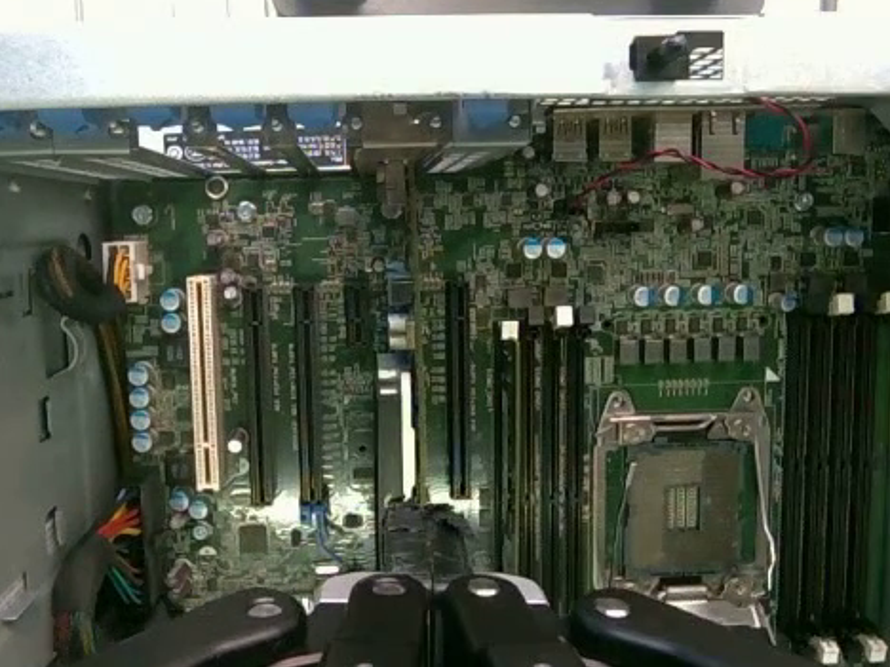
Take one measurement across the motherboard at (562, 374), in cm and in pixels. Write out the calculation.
Real span ~ 31.8 cm
Opposite edges: (130, 366), (887, 381)
Apparent span = sqrt((887 - 130)**2 + (381 - 366)**2) = 757 px
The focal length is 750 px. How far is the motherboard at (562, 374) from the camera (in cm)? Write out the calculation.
Depth = focal length * real span / apparent span = 750 * 31.8 / 757 = 31.5 cm
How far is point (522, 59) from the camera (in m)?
0.15
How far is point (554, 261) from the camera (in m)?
0.31
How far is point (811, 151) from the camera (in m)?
0.31
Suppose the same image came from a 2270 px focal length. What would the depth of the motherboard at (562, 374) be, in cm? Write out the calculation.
Depth = focal length * real span / apparent span = 2270 * 31.8 / 757 = 95.4 cm
